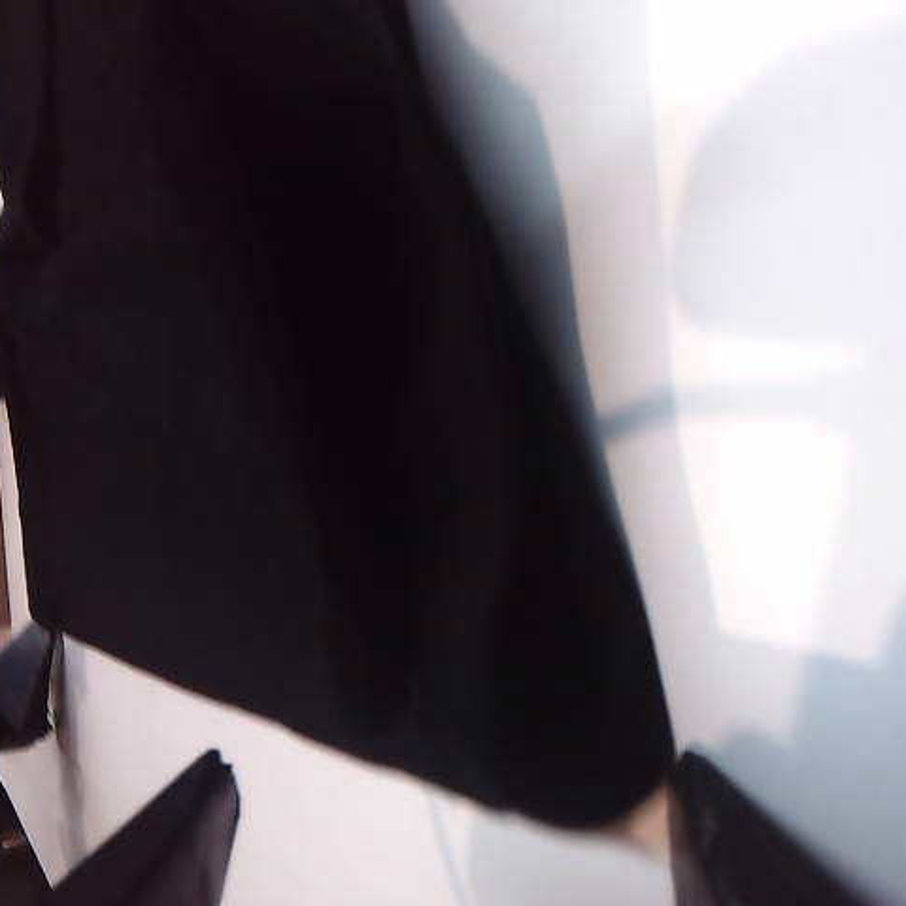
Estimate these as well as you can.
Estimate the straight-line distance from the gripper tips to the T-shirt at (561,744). ~2.9cm
